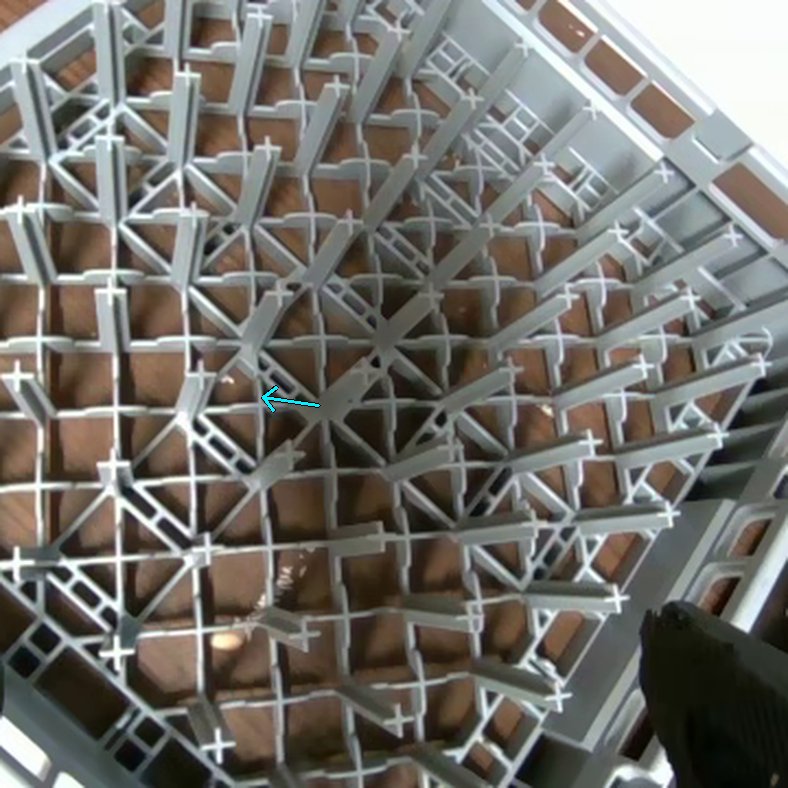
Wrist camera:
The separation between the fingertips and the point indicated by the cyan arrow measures 0.313 m.
